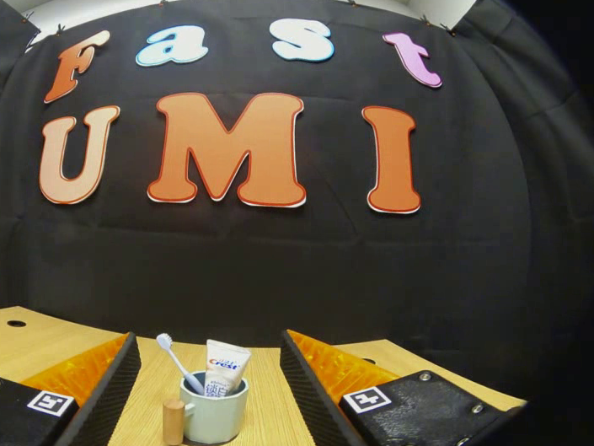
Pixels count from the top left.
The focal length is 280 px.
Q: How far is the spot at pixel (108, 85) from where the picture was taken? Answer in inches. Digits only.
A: 22.4
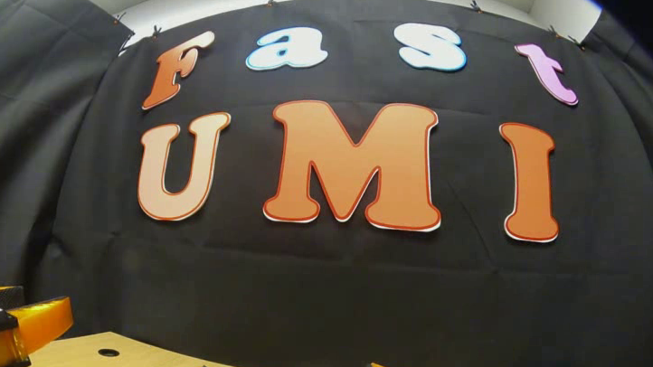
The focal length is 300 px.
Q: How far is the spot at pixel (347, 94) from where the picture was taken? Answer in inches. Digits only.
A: 26.4
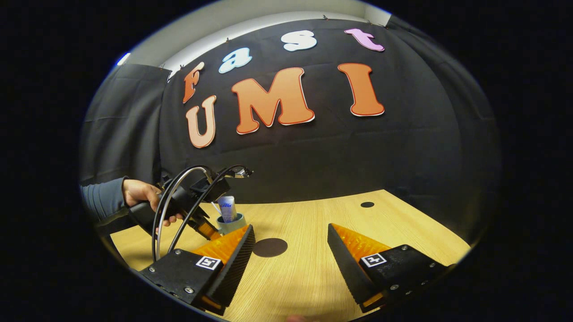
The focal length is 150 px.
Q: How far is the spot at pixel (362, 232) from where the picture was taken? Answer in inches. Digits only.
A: 11.2
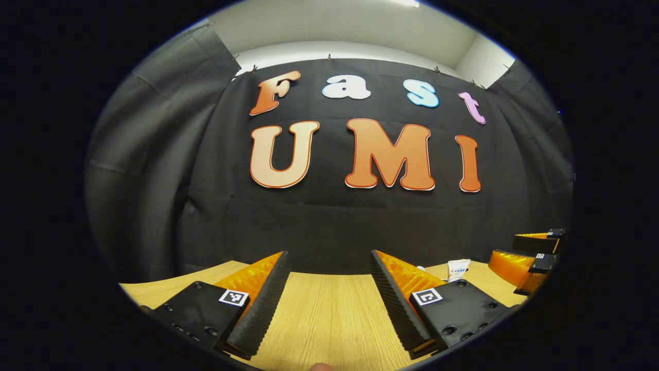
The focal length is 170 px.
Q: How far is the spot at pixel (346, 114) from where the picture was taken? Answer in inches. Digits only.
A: 17.9
